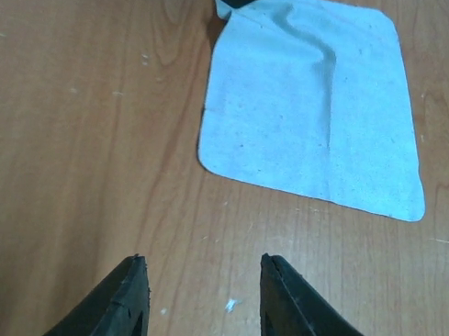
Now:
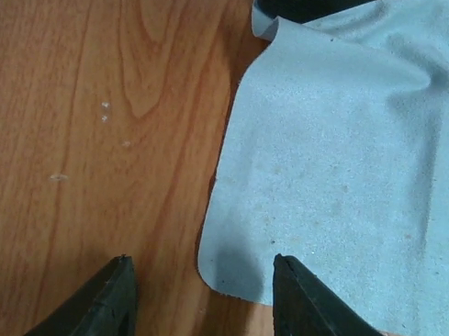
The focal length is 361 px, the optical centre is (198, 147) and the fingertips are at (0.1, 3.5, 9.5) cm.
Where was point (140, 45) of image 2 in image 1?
[165, 24]
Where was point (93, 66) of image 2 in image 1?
[136, 33]
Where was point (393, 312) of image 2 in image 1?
[314, 186]
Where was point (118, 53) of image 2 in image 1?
[152, 28]
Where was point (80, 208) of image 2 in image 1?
[131, 113]
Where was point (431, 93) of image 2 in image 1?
[325, 63]
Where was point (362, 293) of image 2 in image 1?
[295, 175]
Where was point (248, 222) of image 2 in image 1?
[226, 134]
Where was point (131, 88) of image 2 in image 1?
[160, 48]
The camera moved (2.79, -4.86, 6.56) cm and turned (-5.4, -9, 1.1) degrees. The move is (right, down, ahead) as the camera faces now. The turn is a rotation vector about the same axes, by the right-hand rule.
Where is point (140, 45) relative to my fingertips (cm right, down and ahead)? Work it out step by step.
Match in image 1: (165, 24)
Lens distortion: small
Without the rotation = (165, 24) rotated by (5.4, 9, -1.1) degrees = (219, -15)
Parallax in x = 219 - 140 = 79 px
Pixels from centre = 219 - 198 = 21 px
Depth = (focal length × move right - pixels from centre × move ahead) / parallax = (361 × 2.79 - 21 × 6.56) / 79 = (1007.19 - 137.76) / 79 = 869.43 / 79 = 11.0 cm
Right of the camera = (x - centre x) × depth / focal length = (140 - 198) × 11.0 / 361 = -1.8 cm
Down from the camera = (y - centre y) × depth / focal length = (45 - 147) × 11.0 / 361 = -3.1 cm
Offset = (right, down, depth) - fingertips = (-1.8, -3.1, 11.0) - (0.1, 3.5, 9.5) = (-1.9, -6.6, 1.5) cm
If I closed now, would that point be between the fingertips? no
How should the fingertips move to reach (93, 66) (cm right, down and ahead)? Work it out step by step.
Match in image 1: (136, 33)
Lens distortion: small
Without the rotation = (136, 33) rotated by (5.4, 9, -1.1) degrees = (190, -3)
Parallax in x = 190 - 93 = 97 px
Pixels from centre = 190 - 198 = -8 px
Depth = (focal length × move right - pixels from centre × move ahead) / parallax = (361 × 2.79 - (-8) × 6.56) / 97 = (1007.19 - (-52.48)) / 97 = 1059.67 / 97 = 10.9 cm
Right of the camera = (x - centre x) × depth / focal length = (93 - 198) × 10.9 / 361 = -3.2 cm
Down from the camera = (y - centre y) × depth / focal length = (66 - 147) × 10.9 / 361 = -2.4 cm
Offset = (right, down, depth) - fingertips = (-3.2, -2.4, 10.9) - (0.1, 3.5, 9.5) = (-3.3, -5.9, 1.4) cm
If I closed now, would that point be between the fingertips? no
